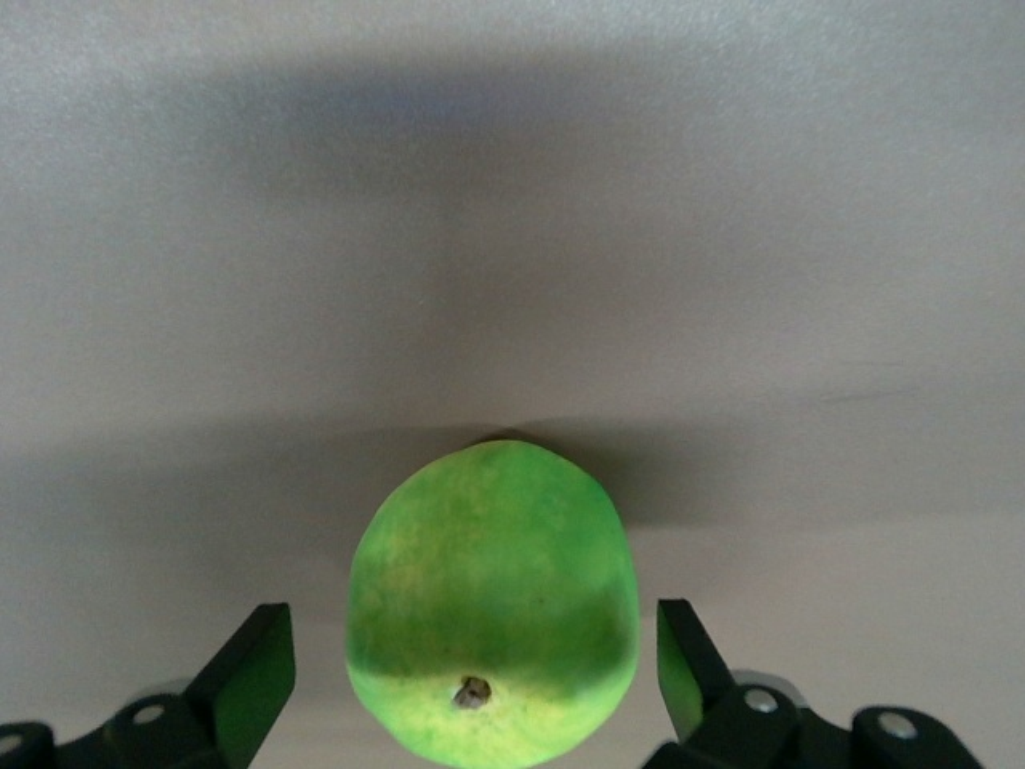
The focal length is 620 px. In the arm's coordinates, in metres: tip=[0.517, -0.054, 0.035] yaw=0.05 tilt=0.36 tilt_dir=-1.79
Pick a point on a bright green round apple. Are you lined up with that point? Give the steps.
Bright green round apple: at (492, 625)
Where the gripper would land: (475, 612)
Offset right in the image ≈ 0.007 m
Offset up in the image ≈ 0.018 m (measured parallel to the ground, though from here the point appears below the landing spot)
Image right, in the arm's axes = (cos(yaw), sin(yaw)) = (cos(0.05), sin(0.05)) = (0.999, 0.050)
Image up, in the arm's axes = (-sin(yaw), cos(yaw)) = (-0.050, 0.999)
Move = offset right × image right + offset up × image up = 0.007 × (0.999, 0.050) + 0.018 × (-0.050, 0.999) = (0.006, 0.018) m
Goal = tip + move = (0.517, -0.054) + (0.006, 0.018) = (0.523, -0.036) m
Length of the move = √(0.006² + 0.018²) = 0.019 m
Lined up (within 0.02 m)? 0.019 < 0.02, so yes
